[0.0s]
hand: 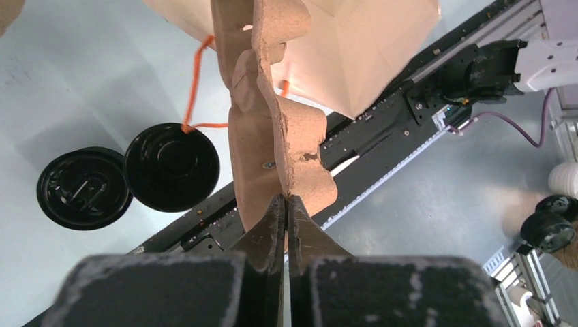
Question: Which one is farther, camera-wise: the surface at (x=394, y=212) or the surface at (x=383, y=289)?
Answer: The surface at (x=394, y=212).

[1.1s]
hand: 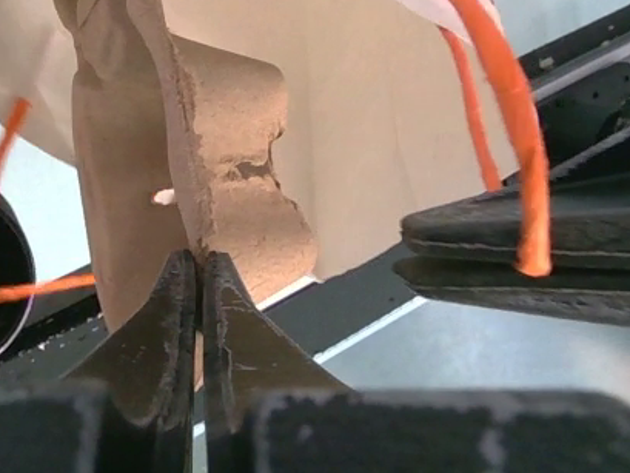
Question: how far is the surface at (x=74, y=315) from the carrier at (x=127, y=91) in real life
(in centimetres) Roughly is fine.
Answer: 31 centimetres.

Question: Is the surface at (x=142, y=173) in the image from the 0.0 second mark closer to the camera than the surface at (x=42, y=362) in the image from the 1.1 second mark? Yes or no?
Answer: Yes.

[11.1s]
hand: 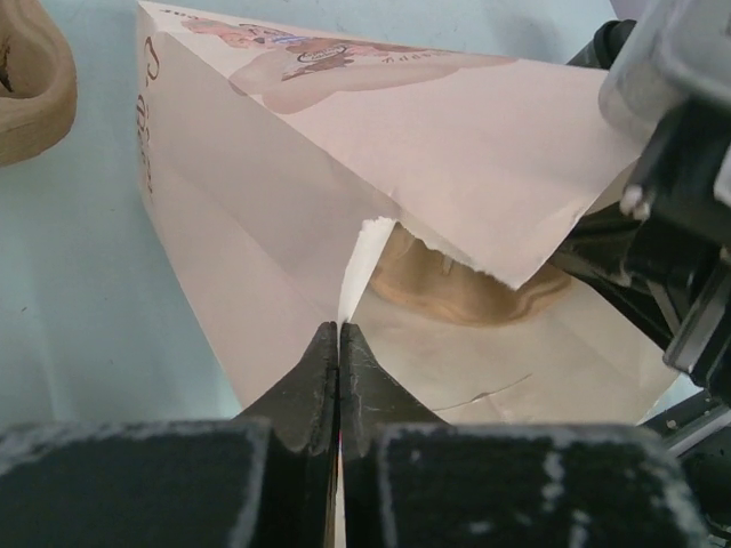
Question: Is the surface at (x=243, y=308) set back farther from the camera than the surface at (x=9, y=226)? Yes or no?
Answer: No.

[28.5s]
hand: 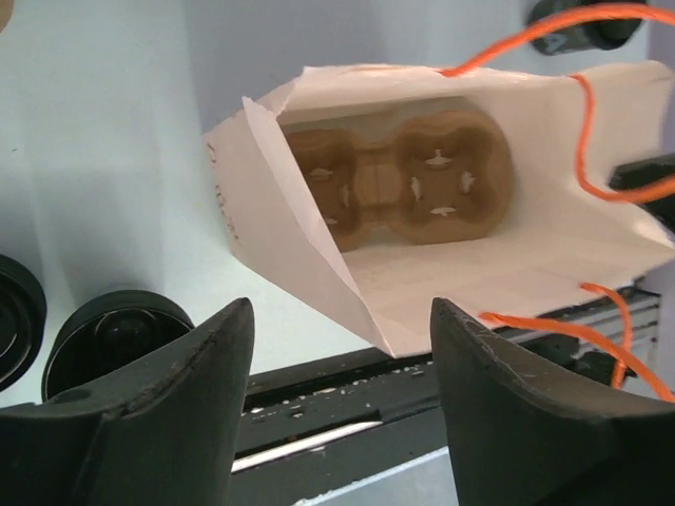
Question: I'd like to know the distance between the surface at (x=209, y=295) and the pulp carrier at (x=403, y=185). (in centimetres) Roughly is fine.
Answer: 20 centimetres.

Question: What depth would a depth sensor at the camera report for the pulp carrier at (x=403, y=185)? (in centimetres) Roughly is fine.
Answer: 36 centimetres.

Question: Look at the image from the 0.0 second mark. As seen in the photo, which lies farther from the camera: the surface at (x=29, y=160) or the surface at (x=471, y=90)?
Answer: The surface at (x=471, y=90).

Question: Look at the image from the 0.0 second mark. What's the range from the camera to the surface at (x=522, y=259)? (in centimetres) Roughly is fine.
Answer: 71 centimetres.

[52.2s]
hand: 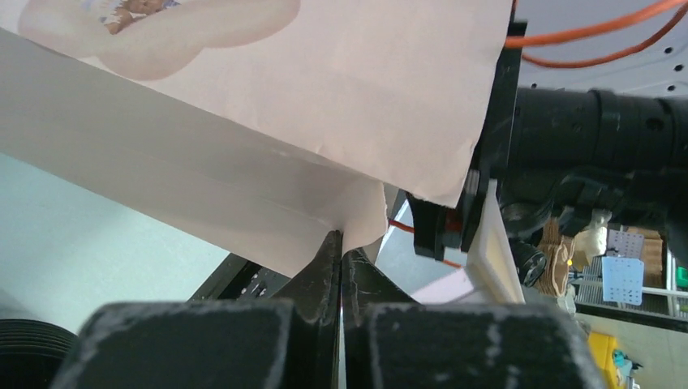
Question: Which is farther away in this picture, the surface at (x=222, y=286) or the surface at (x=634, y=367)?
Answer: The surface at (x=634, y=367).

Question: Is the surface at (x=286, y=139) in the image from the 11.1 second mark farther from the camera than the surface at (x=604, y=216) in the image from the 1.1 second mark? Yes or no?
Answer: Yes.

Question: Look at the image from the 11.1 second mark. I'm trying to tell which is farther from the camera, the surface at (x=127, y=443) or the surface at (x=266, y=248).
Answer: The surface at (x=266, y=248).

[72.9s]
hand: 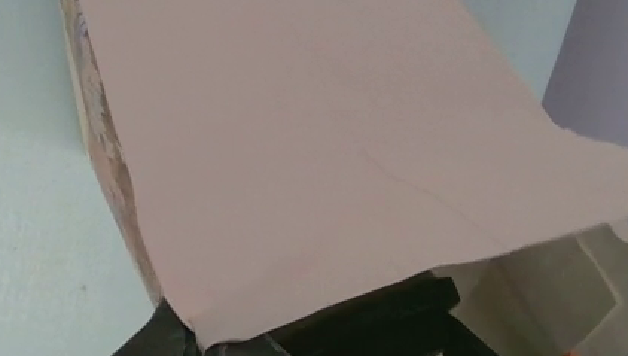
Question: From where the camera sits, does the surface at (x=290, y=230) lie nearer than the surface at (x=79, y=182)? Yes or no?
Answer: Yes.

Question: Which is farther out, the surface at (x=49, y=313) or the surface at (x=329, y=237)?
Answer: The surface at (x=49, y=313).

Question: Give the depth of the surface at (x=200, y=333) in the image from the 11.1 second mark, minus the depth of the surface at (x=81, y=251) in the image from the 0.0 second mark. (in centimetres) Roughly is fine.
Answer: -7 centimetres.

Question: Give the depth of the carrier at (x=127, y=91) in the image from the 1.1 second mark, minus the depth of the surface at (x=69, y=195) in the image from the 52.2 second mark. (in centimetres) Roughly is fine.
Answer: -9 centimetres.

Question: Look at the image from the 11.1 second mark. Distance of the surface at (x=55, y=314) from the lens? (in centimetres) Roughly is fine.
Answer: 28 centimetres.

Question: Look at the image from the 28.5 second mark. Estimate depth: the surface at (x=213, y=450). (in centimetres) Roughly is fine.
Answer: 10 centimetres.

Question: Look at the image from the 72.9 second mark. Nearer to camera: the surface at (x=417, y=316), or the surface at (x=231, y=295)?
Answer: The surface at (x=231, y=295).

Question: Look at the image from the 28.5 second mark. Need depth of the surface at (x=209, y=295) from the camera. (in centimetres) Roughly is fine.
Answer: 41 centimetres.

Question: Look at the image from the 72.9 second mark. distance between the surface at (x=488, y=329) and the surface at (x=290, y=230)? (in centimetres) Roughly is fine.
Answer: 14 centimetres.

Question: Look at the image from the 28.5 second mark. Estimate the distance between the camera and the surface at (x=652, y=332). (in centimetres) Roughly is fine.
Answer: 75 centimetres.

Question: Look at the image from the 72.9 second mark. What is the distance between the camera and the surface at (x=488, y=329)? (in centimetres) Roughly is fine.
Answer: 23 centimetres.

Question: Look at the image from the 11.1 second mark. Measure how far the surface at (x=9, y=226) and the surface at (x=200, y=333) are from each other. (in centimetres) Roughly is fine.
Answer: 13 centimetres.

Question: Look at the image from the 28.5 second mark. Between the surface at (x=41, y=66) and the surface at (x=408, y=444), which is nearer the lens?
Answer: The surface at (x=41, y=66).

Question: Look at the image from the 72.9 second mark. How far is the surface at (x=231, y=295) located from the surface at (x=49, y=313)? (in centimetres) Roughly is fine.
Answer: 35 centimetres.

